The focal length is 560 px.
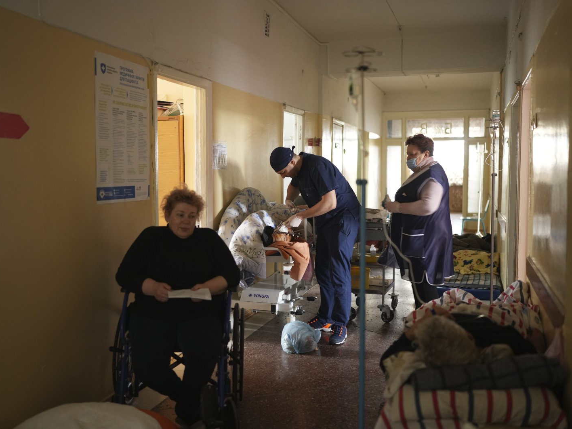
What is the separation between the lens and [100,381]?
2.91m

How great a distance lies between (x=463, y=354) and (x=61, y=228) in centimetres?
183

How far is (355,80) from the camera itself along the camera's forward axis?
157 cm

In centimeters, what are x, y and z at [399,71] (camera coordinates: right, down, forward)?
(134, -170, 662)

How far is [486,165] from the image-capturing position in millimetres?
8955

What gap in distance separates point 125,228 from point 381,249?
261 cm

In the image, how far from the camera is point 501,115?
6.37 metres

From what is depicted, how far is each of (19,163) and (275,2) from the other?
377 centimetres

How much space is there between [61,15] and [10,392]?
1652 millimetres

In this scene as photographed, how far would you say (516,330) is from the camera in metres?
2.07

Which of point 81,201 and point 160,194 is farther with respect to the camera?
point 160,194

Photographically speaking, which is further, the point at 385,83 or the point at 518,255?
the point at 385,83

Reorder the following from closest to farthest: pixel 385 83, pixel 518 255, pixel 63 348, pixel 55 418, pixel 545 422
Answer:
pixel 545 422
pixel 55 418
pixel 63 348
pixel 518 255
pixel 385 83

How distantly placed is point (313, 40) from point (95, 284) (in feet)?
15.8

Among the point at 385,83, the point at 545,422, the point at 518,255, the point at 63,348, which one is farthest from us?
the point at 385,83

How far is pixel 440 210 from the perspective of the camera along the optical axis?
11.5 ft

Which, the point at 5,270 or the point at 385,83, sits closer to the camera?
the point at 5,270

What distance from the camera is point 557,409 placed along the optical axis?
5.41 ft

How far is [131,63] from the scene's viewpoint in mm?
3072

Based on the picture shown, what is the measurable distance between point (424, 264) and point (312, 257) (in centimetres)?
108

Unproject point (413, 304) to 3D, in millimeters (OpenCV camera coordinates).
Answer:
(1189, 845, 5220)

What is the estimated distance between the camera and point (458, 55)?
649cm

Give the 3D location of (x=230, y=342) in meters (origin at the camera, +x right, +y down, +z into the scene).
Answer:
(-0.38, 0.89, 3.86)
